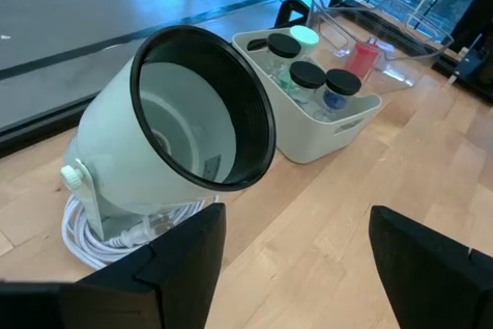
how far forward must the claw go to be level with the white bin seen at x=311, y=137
~11.3 inches

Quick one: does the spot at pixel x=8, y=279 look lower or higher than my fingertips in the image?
lower

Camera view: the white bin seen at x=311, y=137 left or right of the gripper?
right

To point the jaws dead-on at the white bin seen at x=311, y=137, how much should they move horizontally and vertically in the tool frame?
1.7 inches to the right / 2.2 inches down

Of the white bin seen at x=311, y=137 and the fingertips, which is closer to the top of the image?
the white bin seen at x=311, y=137

